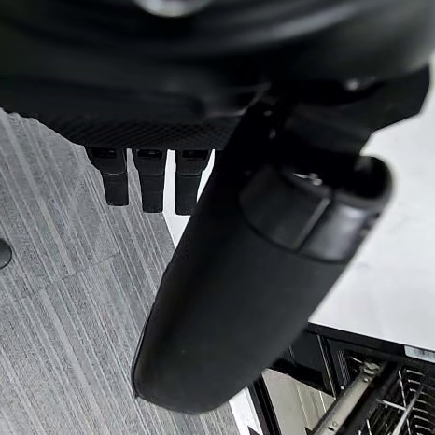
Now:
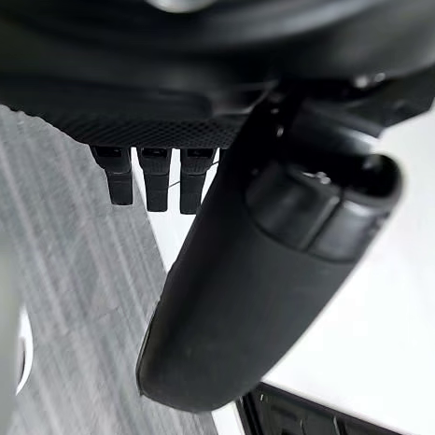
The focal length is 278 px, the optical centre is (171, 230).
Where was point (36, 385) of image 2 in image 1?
[49, 318]
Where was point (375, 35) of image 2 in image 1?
on the gripper
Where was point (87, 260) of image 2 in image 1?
[88, 207]
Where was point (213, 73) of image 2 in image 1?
on the gripper
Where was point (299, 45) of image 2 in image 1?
on the gripper
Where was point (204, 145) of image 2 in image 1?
on the gripper
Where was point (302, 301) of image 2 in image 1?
on the gripper
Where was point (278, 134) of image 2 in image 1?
on the gripper
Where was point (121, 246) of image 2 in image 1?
hidden
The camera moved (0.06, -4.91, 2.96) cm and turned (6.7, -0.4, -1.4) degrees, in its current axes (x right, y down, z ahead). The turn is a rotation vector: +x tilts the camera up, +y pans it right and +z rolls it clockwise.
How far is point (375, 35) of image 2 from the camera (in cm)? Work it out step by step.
Same point in image 1: it moves with the camera, so can't triangulate
Depth ≈ 3.9 cm
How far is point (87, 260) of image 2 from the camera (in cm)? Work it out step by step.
Same point in image 1: (88, 207)
Lens distortion: small
Without the rotation = (88, 207) rotated by (-6.7, 0.4, 1.4) degrees = (91, 238)
Disparity in y = 238 - 260 = -22 px
Pixels from centre = 238 - 230 = 8 px
Depth = (focal length · move down - pixels from centre · move ahead) / disparity = (278 · (-4.91) - 8 · 2.96) / (-22) = (-1364.98 - 23.68) / (-22) = -1388.66 / (-22) = 63.1 cm
